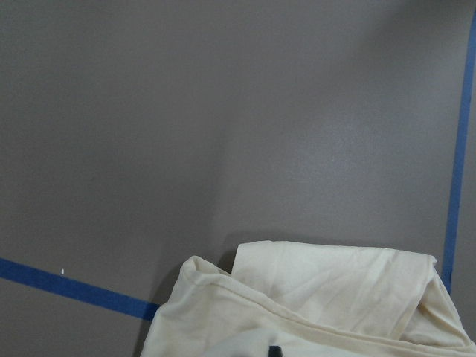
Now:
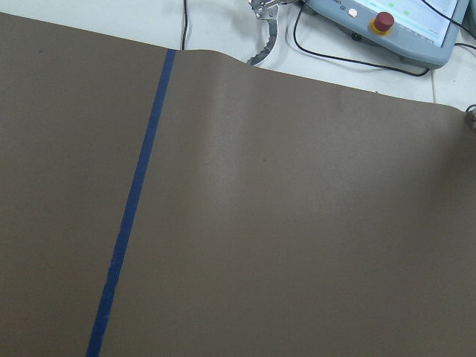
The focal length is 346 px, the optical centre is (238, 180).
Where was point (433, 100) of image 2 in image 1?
out of view
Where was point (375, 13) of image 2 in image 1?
out of view
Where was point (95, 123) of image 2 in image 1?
out of view
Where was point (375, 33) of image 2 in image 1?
out of view
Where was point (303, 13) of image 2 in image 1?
out of view
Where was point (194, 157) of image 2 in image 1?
out of view
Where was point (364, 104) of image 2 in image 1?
out of view
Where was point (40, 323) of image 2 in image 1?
out of view
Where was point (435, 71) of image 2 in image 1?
out of view
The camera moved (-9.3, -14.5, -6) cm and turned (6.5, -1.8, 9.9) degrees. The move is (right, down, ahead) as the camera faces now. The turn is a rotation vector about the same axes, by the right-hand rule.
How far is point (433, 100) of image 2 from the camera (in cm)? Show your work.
In image 1: out of view, so can't triangulate
Estimated depth ≈ 56.8 cm
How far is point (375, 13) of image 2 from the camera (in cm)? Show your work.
In image 1: out of view, so can't triangulate
Estimated depth ≈ 56.5 cm
